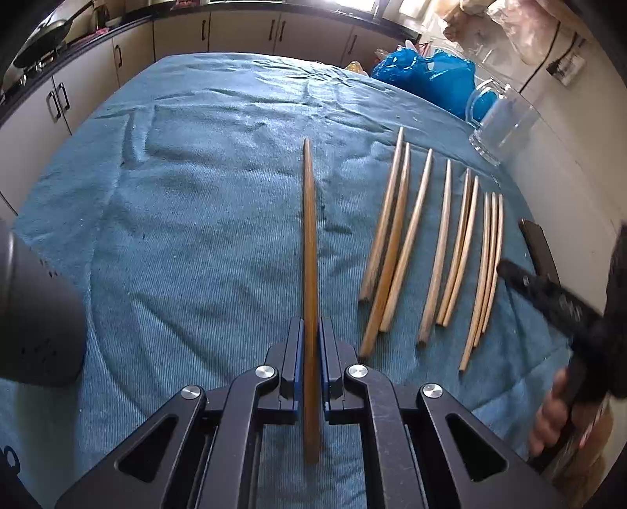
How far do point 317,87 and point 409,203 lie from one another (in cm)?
21.2

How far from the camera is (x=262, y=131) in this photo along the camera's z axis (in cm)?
19.6

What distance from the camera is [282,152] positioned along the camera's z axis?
0.19 m

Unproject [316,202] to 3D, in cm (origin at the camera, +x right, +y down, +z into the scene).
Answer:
(0.3, -4.3, 17.0)

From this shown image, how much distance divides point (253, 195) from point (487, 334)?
220 millimetres

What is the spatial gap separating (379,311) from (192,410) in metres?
0.12

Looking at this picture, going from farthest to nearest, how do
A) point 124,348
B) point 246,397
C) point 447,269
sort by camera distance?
point 447,269, point 124,348, point 246,397

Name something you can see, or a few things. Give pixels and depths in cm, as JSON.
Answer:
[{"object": "blue towel", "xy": [196, 196], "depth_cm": 15.1}, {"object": "single wooden chopstick", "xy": [309, 243], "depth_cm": 15.2}]

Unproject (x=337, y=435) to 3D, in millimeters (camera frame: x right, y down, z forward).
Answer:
(14, 95, 106)

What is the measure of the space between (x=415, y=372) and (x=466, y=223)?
6.35 inches

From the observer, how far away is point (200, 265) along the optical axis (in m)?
0.13

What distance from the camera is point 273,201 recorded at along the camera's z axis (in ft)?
0.53

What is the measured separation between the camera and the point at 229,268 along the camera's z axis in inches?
5.31

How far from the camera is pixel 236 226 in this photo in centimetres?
14.8

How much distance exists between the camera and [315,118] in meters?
0.22

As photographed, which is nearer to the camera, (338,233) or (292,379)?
(292,379)

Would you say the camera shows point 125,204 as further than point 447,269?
No

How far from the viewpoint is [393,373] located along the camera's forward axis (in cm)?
13.0
